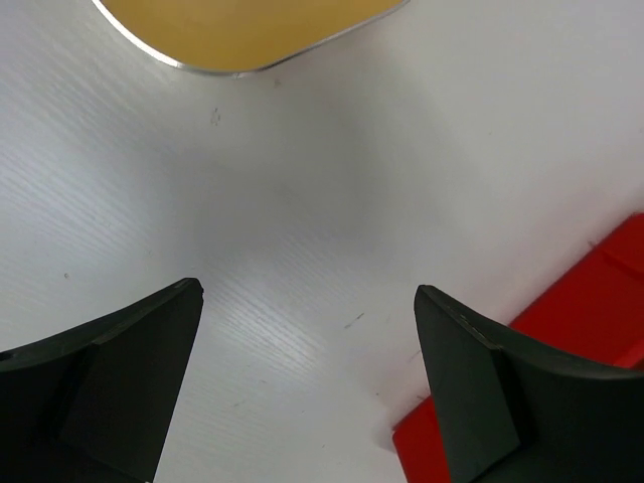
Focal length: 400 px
In terms of distance to the camera, which is greater: the point at column 175, row 23 or the point at column 281, row 364?
Answer: point at column 281, row 364
what depth is the point at column 228, row 358 at
[meters] Number only.
Answer: 0.256
For this image, determine the depth of the point at column 268, row 229. [meters] Number only.
Answer: 0.221
How far is the point at column 533, row 353 from me, looking through this camera? [meters] Number only.
Answer: 0.080
Distance of the point at column 305, row 310 relative to the point at column 228, row 358? [meters] Number only.
Answer: 0.059
Distance of the point at column 305, row 310 from the lens? [meters] Number only.
Answer: 0.252
What is the distance between the point at column 638, row 119 and the point at column 533, row 353, measured point to point? [meters] Number only.
Answer: 0.246
In this picture, how far from the camera is the point at column 638, row 119? [meters] Number only.
Answer: 0.244
